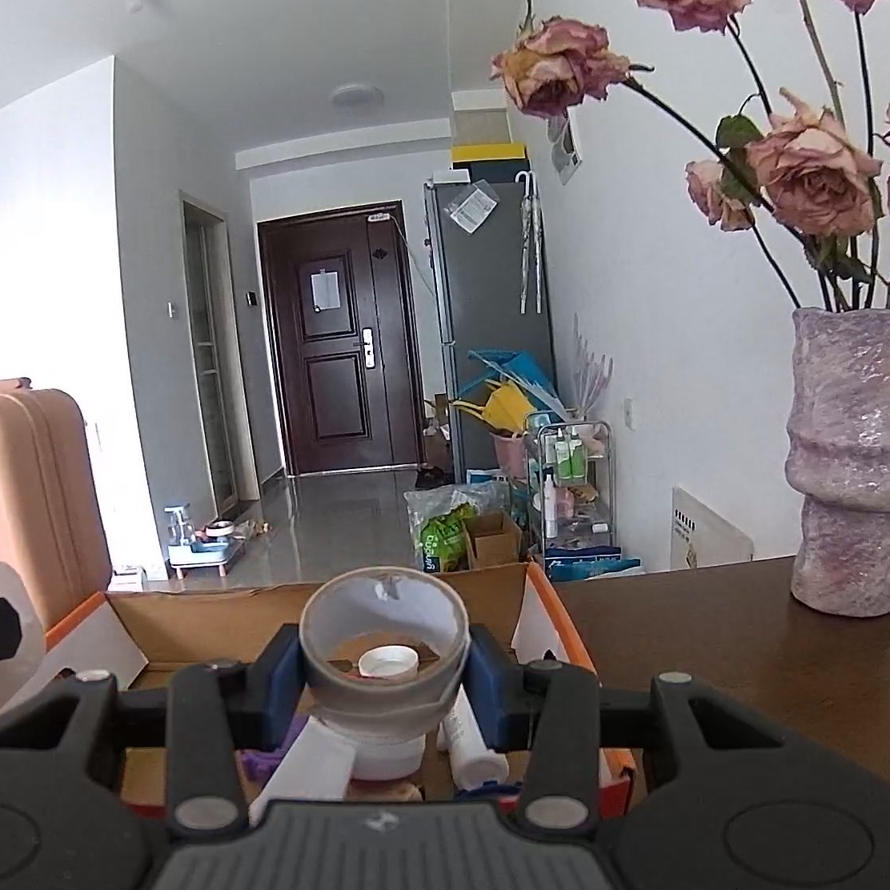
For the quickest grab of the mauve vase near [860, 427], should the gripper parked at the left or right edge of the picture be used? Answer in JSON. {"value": "right"}
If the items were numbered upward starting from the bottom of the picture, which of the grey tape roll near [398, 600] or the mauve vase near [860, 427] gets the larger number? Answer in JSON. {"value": "the mauve vase"}
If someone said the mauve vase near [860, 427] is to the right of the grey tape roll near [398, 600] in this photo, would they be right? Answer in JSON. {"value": "yes"}
